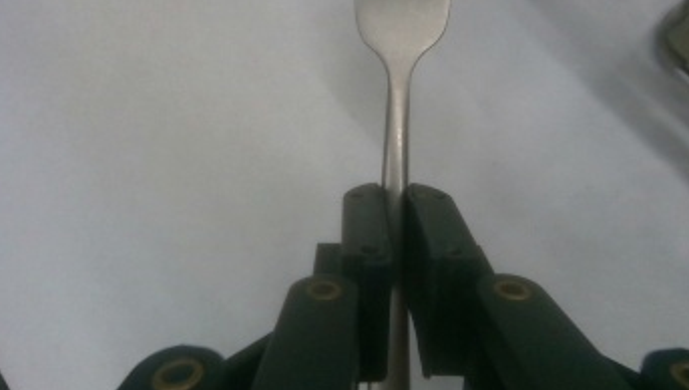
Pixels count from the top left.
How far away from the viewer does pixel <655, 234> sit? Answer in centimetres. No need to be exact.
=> 13 centimetres
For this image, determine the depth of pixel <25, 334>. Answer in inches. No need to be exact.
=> 6 inches
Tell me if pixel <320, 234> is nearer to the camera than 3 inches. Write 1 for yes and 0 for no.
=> 0
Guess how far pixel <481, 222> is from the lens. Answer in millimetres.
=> 136 millimetres
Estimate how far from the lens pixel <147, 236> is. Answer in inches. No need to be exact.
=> 6 inches
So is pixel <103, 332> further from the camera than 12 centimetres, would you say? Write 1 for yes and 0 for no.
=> 1
